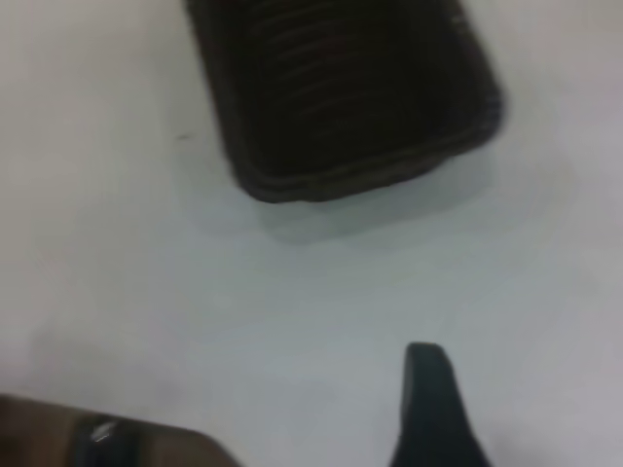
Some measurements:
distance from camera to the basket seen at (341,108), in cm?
52.2 centimetres
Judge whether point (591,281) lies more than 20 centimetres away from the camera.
yes
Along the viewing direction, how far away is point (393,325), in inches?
18.1 inches
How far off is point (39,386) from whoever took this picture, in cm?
47.5 centimetres
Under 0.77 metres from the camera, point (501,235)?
yes
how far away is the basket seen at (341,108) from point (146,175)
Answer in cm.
18.3 centimetres
